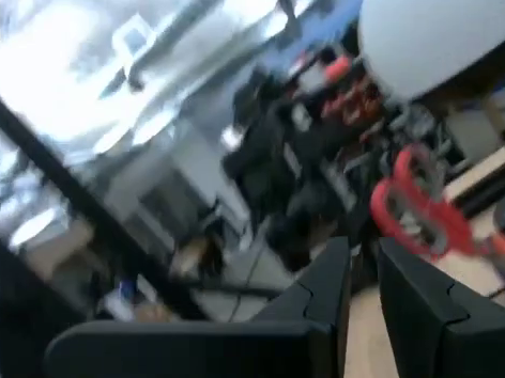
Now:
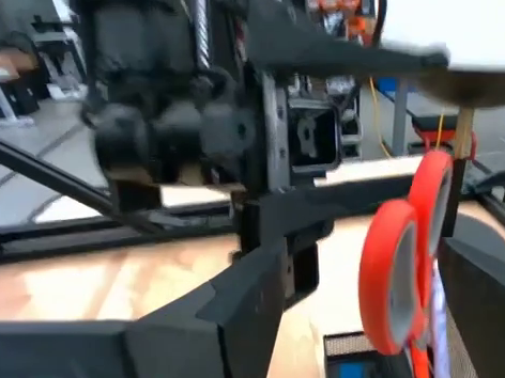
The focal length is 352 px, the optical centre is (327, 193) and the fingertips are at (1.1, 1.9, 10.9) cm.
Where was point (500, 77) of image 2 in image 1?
[478, 69]
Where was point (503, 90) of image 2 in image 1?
[491, 75]
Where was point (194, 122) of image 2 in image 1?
[299, 203]
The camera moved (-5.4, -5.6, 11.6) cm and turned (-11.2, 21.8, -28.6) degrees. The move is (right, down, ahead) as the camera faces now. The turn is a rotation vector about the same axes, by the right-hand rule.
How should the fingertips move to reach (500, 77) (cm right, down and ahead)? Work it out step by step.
Match in image 1: (478, 69)
Lens distortion: small
Without the rotation = (478, 69) rotated by (11.2, -21.8, 28.6) degrees = (400, 61)
Disparity in x = 400 - 500 = -100 px
Pixels from centre = 400 - 327 = 73 px
Depth = (focal length * move right - pixels from centre * move ahead) / disparity = (352 * (-5.4) - 73 * 11.6) / (-100) = (-1900.8 - 846.8) / (-100) = -2747.6 / (-100) = 27.5 cm
Right of the camera ≈ 13.6 cm
Down from the camera ≈ -9.2 cm
Offset = (right, down, depth) - fingertips = (13.6, -9.2, 27.5) - (1.1, 1.9, 10.9) = (12.5, -11.1, 16.6) cm
Between the fingers? no
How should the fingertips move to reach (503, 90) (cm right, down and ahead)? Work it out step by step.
Match in image 1: (491, 75)
Lens distortion: small
Without the rotation = (491, 75) rotated by (11.2, -21.8, 28.6) degrees = (406, 74)
Disparity in x = 406 - 503 = -97 px
Pixels from centre = 406 - 327 = 79 px
Depth = (focal length * move right - pixels from centre * move ahead) / disparity = (352 * (-5.4) - 79 * 11.6) / (-97) = (-1900.8 - 916.4) / (-97) = -2817.2 / (-97) = 29.0 cm
Right of the camera ≈ 14.6 cm
Down from the camera ≈ -8.7 cm
Offset = (right, down, depth) - fingertips = (14.6, -8.7, 29.0) - (1.1, 1.9, 10.9) = (13.5, -10.6, 18.1) cm
Between the fingers? no
